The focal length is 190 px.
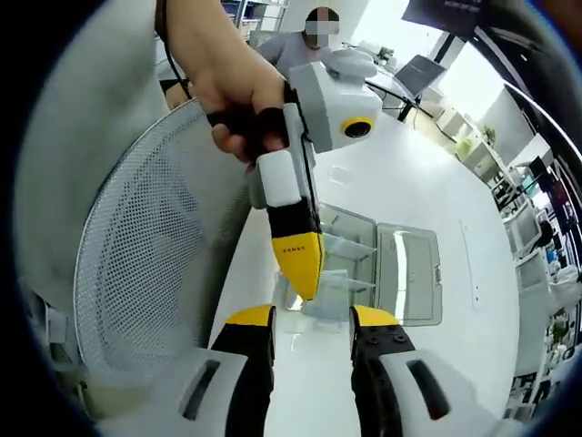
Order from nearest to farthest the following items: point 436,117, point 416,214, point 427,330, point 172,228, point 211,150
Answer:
point 172,228
point 211,150
point 427,330
point 416,214
point 436,117

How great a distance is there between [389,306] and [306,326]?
0.122m

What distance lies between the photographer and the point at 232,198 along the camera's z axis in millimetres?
303

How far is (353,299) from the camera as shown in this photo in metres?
0.270

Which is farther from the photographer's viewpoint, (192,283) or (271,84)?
(192,283)

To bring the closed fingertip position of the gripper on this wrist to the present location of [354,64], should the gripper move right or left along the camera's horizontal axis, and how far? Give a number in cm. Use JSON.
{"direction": "right", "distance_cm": 2.2}

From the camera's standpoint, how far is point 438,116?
3208mm

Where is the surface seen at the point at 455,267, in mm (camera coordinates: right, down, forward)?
(379, 117, 371)

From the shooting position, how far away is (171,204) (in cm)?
19.2

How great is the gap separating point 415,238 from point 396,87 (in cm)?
82.6

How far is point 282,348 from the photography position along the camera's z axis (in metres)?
0.214

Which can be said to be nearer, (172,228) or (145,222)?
(145,222)

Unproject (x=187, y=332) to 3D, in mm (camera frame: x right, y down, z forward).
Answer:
(-150, 140, 177)

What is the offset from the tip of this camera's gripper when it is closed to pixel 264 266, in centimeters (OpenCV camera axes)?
(-7.2, 0.9, 13.7)

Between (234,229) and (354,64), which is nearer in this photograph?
(354,64)

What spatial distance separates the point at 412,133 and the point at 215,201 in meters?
0.808

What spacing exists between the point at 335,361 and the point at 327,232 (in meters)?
0.208

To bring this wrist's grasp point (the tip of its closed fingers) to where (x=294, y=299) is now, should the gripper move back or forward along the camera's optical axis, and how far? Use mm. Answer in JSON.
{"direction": "forward", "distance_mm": 79}

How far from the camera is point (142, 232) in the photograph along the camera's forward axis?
0.148m

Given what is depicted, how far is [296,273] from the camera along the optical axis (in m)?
0.118

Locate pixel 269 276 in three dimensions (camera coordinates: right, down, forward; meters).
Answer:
(-0.052, 0.077, 0.260)

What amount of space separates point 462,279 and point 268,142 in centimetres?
53.5

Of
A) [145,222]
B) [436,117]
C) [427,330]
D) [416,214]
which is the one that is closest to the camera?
[145,222]

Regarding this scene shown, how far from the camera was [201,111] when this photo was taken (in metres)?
0.202

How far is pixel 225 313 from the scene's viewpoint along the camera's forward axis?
0.713ft

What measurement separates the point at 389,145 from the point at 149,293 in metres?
0.670

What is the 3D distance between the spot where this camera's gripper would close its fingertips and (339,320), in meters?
0.110
